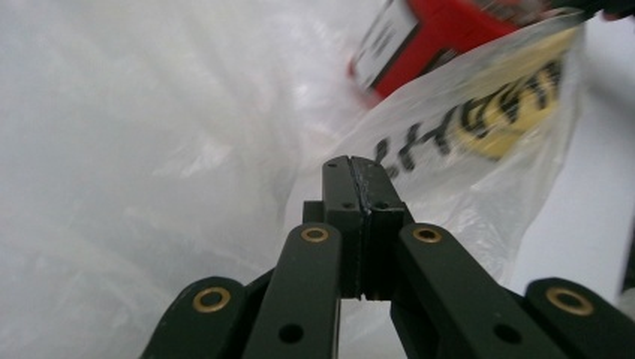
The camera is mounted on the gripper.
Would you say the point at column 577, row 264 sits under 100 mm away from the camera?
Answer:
no
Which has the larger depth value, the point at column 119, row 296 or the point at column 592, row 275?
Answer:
point at column 592, row 275
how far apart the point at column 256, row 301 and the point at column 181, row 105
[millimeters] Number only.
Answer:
111
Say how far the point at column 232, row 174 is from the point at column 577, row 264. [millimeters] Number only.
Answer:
202
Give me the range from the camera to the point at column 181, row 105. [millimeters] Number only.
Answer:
145
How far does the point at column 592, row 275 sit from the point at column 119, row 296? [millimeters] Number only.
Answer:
243
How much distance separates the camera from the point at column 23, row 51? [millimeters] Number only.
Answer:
125
